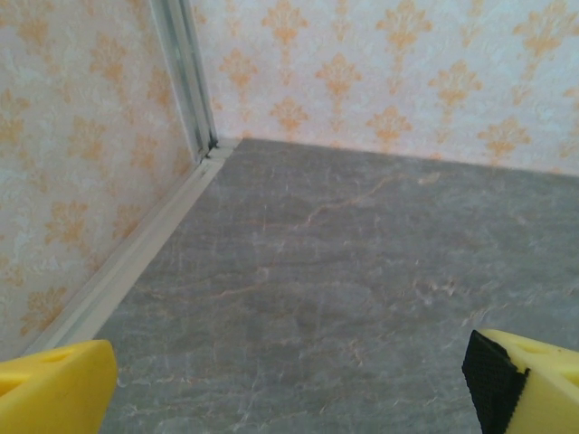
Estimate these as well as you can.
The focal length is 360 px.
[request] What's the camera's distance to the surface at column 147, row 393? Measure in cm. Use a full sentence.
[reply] In this image, the depth of the surface at column 147, row 393 is roughly 27.4 centimetres.
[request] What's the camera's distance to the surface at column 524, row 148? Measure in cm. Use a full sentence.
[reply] In this image, the depth of the surface at column 524, row 148 is roughly 44.3 centimetres.
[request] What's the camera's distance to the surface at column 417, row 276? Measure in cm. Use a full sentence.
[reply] In this image, the depth of the surface at column 417, row 276 is roughly 34.0 centimetres.
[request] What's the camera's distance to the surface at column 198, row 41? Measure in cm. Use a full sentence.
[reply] In this image, the depth of the surface at column 198, row 41 is roughly 49.0 centimetres.
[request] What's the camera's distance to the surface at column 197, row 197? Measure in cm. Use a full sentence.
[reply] In this image, the depth of the surface at column 197, row 197 is roughly 45.3 centimetres.
